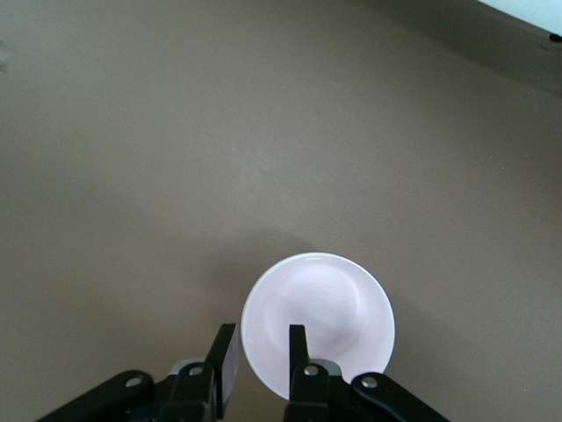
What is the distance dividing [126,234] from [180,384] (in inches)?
9.91

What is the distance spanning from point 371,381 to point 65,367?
33.7 centimetres

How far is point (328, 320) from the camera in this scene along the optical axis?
1.000ft

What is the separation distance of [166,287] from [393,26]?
12.89 inches

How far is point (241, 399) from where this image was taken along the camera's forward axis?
1.040 feet

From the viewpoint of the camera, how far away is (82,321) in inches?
12.87

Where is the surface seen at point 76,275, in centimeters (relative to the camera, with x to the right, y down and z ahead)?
(-20.1, 5.9, 32.9)

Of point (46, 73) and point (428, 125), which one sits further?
point (46, 73)

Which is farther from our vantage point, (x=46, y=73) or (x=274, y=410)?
(x=46, y=73)

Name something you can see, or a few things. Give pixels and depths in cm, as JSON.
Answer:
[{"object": "pink bowl", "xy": [318, 323], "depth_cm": 30.6}]

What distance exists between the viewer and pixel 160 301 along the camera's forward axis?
1.063 feet

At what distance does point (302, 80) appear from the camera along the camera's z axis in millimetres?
322

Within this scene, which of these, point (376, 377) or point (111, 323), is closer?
point (376, 377)

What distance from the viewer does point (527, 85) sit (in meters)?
0.31

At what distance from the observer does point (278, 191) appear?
1.051 ft

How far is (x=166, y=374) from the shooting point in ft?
1.05

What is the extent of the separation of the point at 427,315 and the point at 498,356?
0.239 feet

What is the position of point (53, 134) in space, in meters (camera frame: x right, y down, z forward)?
(-0.228, -0.080, 0.334)
